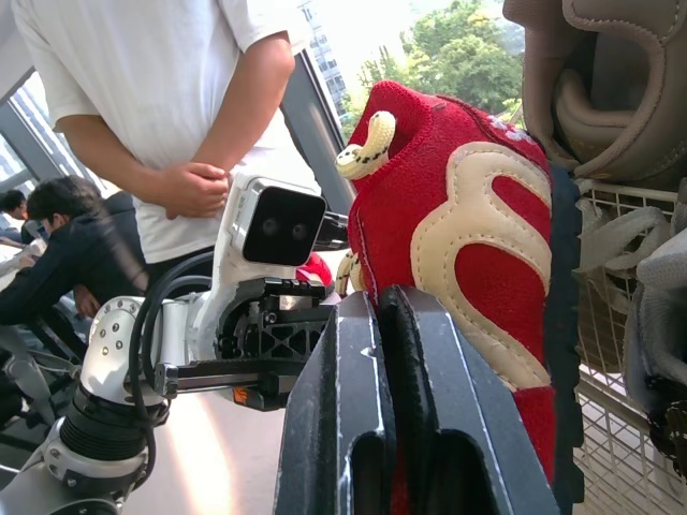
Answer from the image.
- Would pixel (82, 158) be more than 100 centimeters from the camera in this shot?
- Nope
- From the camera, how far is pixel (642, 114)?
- 14.8 centimeters
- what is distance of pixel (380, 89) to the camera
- 12.3 centimeters
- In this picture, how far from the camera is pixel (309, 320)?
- 19.5 centimeters
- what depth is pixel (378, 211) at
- 11.0 centimeters
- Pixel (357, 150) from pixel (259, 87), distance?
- 71.3 centimeters
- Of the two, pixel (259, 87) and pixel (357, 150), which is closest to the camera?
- Pixel (357, 150)
